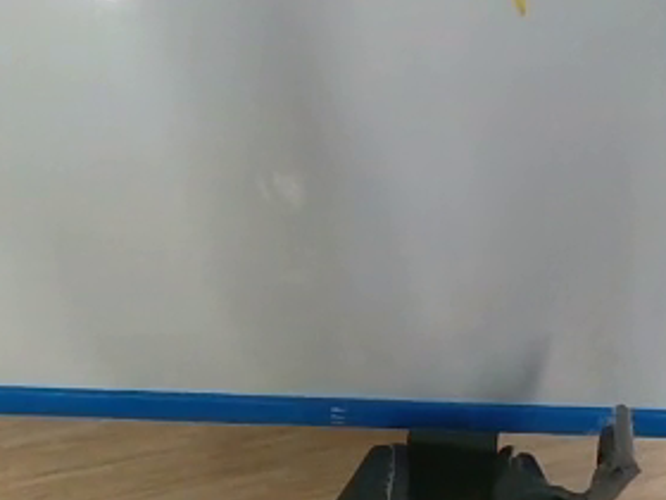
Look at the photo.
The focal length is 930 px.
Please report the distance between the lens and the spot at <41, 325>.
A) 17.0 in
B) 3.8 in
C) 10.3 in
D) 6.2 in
D
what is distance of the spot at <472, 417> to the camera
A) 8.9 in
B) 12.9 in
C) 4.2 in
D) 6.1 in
D
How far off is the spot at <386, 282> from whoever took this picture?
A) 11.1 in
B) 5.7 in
B
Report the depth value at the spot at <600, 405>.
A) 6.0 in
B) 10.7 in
A
